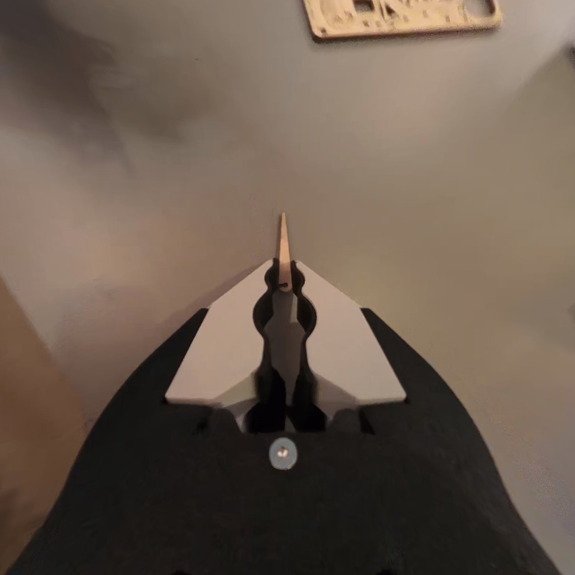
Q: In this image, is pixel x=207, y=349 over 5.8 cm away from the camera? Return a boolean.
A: True
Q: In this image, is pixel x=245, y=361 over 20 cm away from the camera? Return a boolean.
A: False
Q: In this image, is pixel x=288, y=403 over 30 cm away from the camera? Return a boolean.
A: False
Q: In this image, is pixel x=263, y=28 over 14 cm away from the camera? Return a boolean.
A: True
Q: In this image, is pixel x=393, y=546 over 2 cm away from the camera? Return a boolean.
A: True
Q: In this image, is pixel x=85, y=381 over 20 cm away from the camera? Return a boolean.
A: False
